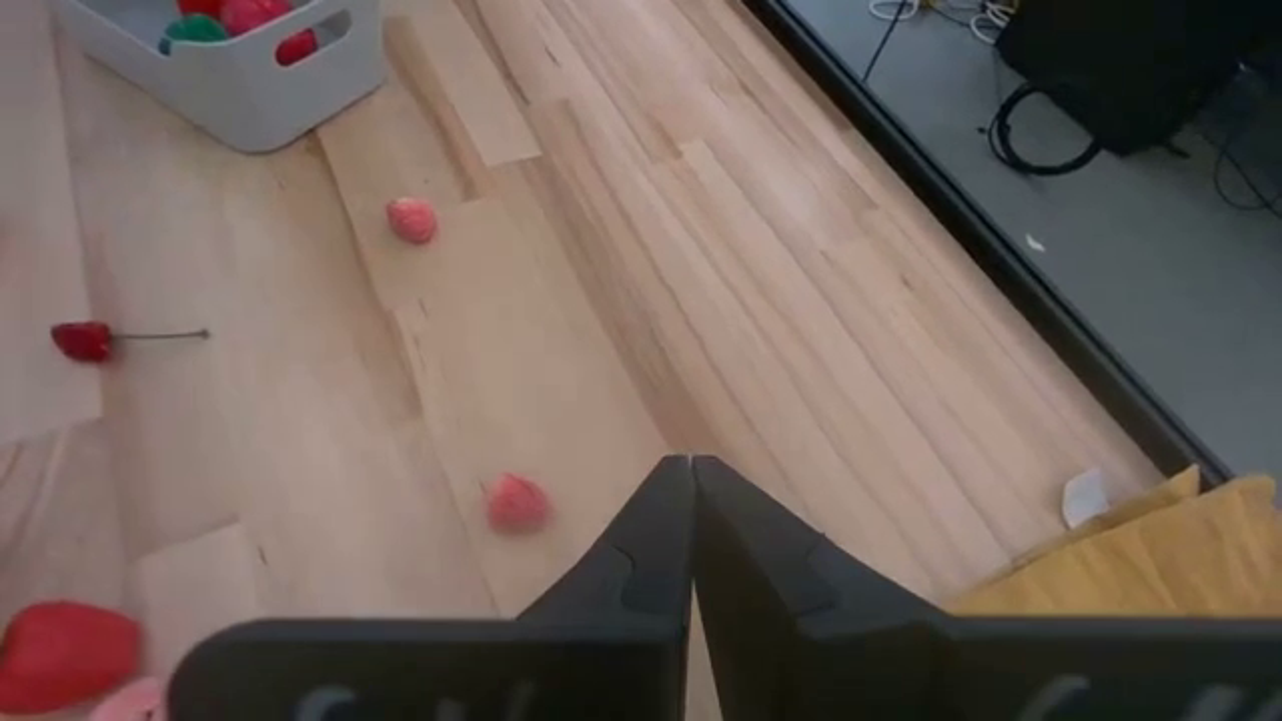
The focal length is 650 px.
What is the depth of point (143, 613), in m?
0.274
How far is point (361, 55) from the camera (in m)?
0.425
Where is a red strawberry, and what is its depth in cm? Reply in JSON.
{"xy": [517, 499], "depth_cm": 30.5}
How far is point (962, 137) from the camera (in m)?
1.953
